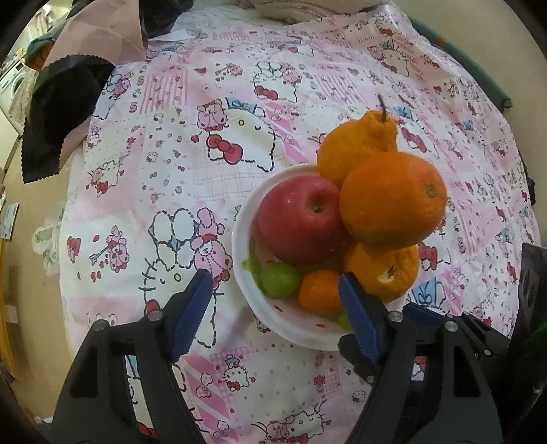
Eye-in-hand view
Q: What's the depth to the red apple, in cm? Format: JSON
A: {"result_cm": 15.9}
Q: Is the white plate nearer the camera than the pink cartoon-print desk cloth, or is it the reverse? Format: JSON
A: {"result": "white plate"}
Q: Compute the norm of the vector from the pink cartoon-print desk cloth at (219, 110) to the green fruit at (280, 279). In cm, please. Format: JSON
A: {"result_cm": 24.9}
Q: would the green fruit at (280, 279) be more than 7.7 cm across
Format: JSON
A: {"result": false}
Q: For this image, determine the depth of the green fruit at (280, 279). In cm, please. Format: JSON
A: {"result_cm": 17.3}
